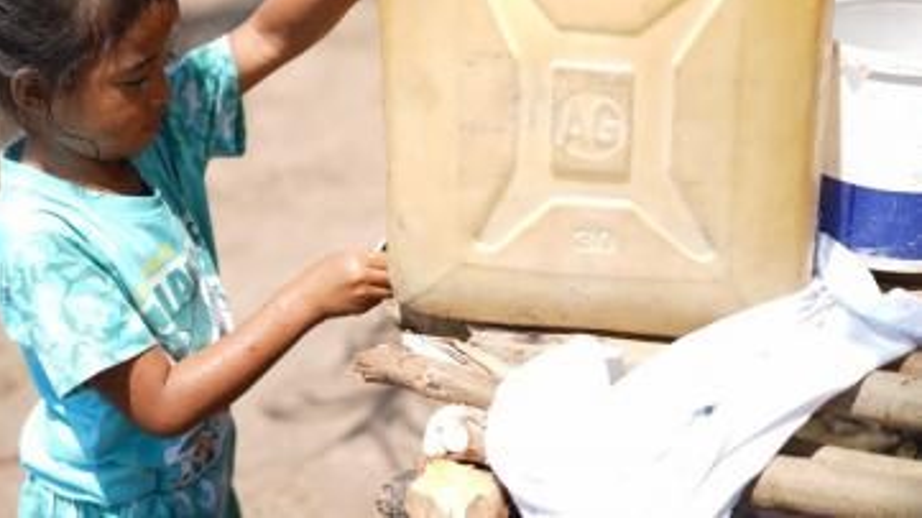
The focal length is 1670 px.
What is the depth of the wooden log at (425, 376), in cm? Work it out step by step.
Endpoints: (356, 356), (493, 393)
Physical size: about 15.1 cm
Size in the image = sqrt((493 - 356)^2 + (393 - 356)^2) = 142 px
Depth = focal length * physical size / size in the image = 1670 * 15.1 / 142 = 177.6 cm
